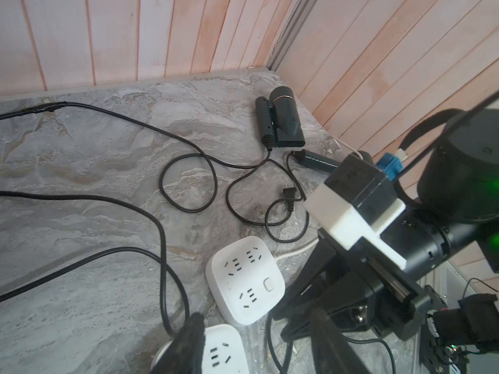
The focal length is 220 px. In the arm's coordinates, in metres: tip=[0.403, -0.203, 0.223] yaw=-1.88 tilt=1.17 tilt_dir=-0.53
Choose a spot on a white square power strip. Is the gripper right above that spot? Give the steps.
White square power strip: at (242, 273)
Where the gripper would land: (173, 352)
Offset right in the picture ≈ 0.066 m
Offset up in the picture ≈ 0.082 m
Picture right, in the arm's axes = (cos(yaw), sin(yaw)) = (cos(-1.88), sin(-1.88)) = (-0.304, -0.953)
Picture up, in the arm's axes = (-sin(yaw), cos(yaw)) = (0.953, -0.304)
Move = offset right × picture right + offset up × picture up = 0.066 × (-0.304, -0.953) + 0.082 × (0.953, -0.304) = (0.058, -0.088) m
Target = tip + move = (0.403, -0.203) + (0.058, -0.088) = (0.461, -0.291) m
Distance to move = √(0.058² + (-0.088)²) = 0.105 m
Lined up (within 0.02 m)? 0.105 ≥ 0.02, so no
